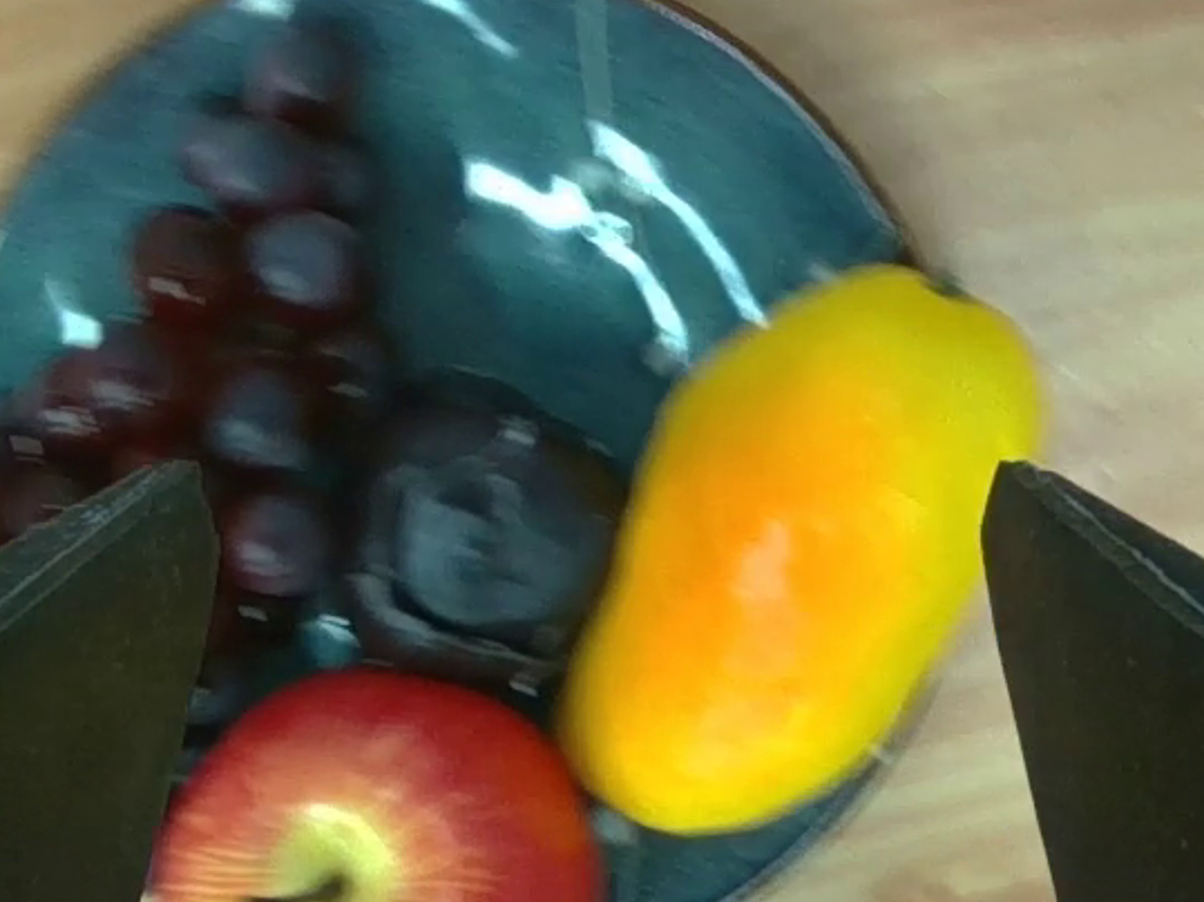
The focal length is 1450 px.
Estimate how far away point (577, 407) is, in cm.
30.0
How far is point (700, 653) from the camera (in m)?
0.24
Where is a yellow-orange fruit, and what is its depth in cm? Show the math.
Position in the image: (791, 545)
Edges: (678, 834), (916, 273)
Span in pixels = √((916 − 678)² + (834 − 273)²) = 609 px
Physical span ≈ 10.7 cm
Distance = focal length × physical span / span in pixels = 1450 × 10.7 / 609 = 25.5 cm
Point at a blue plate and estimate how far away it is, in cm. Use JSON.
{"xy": [597, 177], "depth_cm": 29.1}
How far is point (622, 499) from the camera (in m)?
0.26
